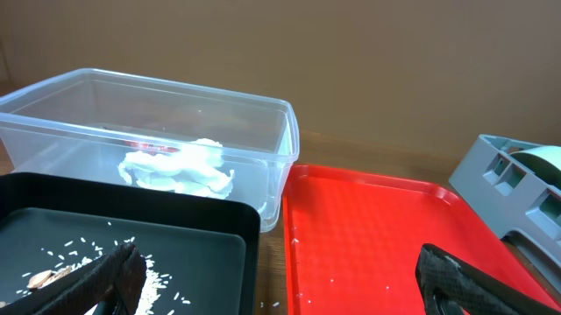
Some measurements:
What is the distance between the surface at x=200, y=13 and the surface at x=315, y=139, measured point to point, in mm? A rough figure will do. 326
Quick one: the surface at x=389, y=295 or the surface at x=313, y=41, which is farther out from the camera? surface at x=313, y=41
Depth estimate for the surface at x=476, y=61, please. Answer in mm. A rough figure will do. 562
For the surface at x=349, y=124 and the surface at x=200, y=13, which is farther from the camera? surface at x=349, y=124
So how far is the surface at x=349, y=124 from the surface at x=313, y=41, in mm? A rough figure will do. 193
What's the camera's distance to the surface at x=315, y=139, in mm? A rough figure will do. 597
